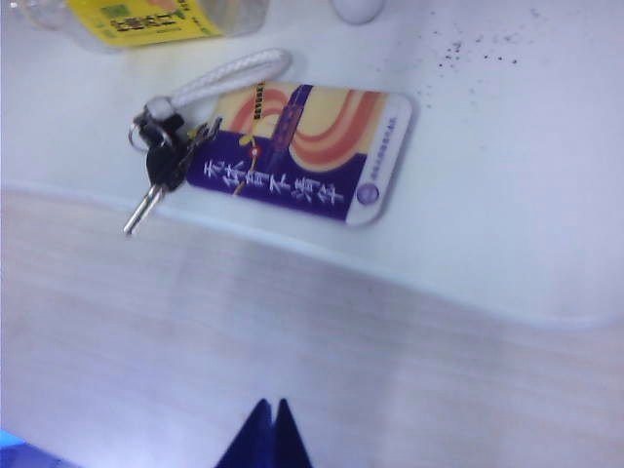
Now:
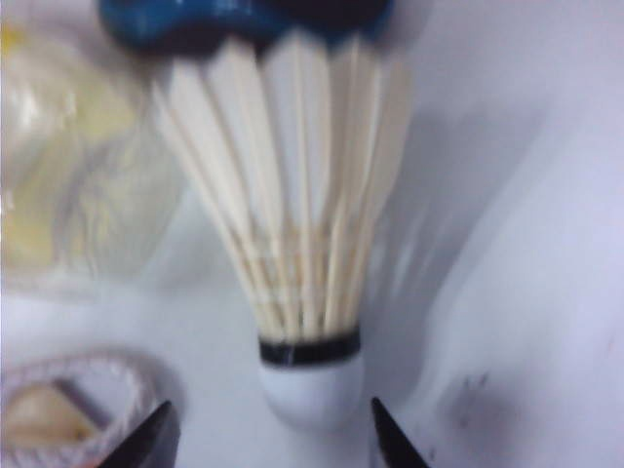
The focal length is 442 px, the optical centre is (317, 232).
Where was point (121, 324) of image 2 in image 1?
[260, 50]
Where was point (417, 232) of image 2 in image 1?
out of view
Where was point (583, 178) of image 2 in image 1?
out of view
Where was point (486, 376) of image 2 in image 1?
out of view
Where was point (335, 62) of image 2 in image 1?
out of view
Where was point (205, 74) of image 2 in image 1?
out of view
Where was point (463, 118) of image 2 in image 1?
out of view
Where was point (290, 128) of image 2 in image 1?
out of view
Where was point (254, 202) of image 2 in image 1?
out of view
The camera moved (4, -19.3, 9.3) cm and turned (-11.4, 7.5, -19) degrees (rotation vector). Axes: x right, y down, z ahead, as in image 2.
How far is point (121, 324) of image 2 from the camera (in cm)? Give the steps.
Match in image 1: (260, 50)
Lens distortion: small
Corrected for the turn = (260, 50) rotated by (11.4, -7.5, 19) degrees = (278, -87)
Parallax in y = -87 - 324 = -411 px
Pixels from centre = -87 - 232 = -319 px
Depth = (focal length * move down - pixels from centre * move ahead) / parallax = (442 * (-19.3) - (-319) * 9.3) / (-411) = (-8530.6 - (-2966.7)) / (-411) = -5563.9 / (-411) = 13.5 cm
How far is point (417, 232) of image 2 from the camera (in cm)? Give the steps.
Match in image 1: out of view, so can't triangulate
Depth ~ 13.4 cm
